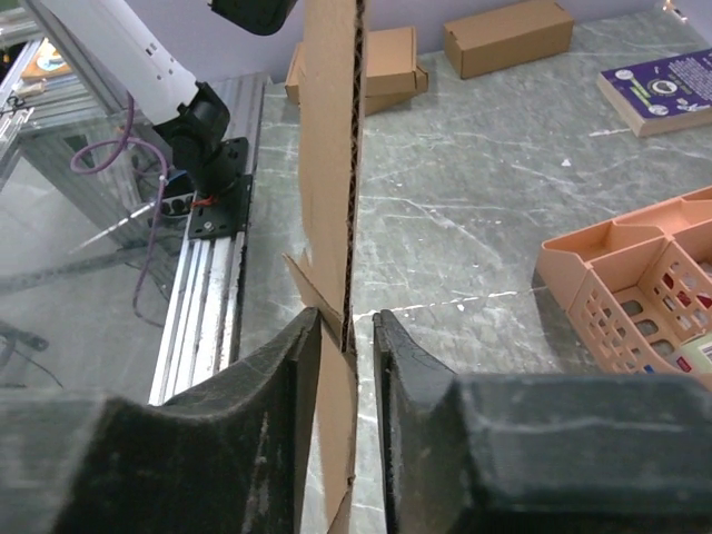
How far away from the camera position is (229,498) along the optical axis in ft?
0.203

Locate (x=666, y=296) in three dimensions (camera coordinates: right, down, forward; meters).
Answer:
(0.294, 0.032, 0.420)

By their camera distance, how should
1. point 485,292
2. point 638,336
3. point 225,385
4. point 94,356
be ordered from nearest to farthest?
point 225,385, point 638,336, point 485,292, point 94,356

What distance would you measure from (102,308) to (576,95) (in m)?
0.748

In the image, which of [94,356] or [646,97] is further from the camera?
[646,97]

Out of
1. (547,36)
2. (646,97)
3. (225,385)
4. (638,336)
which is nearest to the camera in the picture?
(225,385)

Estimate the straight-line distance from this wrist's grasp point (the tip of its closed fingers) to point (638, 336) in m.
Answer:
0.299

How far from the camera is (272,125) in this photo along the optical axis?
0.730m

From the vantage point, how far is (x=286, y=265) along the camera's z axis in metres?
0.555

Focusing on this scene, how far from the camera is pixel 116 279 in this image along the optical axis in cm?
62.5

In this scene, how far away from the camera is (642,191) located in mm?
531

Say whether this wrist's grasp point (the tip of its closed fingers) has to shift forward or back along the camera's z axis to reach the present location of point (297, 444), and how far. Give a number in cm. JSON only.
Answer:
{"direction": "back", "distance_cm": 4.1}

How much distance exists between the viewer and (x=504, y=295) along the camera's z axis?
1.585ft

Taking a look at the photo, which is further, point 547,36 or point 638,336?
point 547,36

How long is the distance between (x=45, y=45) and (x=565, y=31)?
3.808 ft

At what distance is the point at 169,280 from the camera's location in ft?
1.908

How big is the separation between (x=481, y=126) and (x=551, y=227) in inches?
8.10

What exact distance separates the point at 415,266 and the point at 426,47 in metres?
0.491

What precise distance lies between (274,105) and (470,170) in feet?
1.234

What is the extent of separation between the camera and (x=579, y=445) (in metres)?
0.031

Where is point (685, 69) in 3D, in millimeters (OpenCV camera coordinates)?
(453, -274, 610)

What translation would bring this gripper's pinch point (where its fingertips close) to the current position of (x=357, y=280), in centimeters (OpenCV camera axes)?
(-0.5, 0.4, 37.6)

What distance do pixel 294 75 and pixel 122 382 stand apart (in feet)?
1.657

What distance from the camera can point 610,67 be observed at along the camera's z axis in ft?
2.209

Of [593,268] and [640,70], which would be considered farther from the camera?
[640,70]

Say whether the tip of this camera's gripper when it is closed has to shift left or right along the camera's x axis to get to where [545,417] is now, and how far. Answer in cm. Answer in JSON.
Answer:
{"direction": "right", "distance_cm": 1.6}

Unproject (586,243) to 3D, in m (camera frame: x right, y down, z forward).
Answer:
(0.243, -0.023, 0.474)
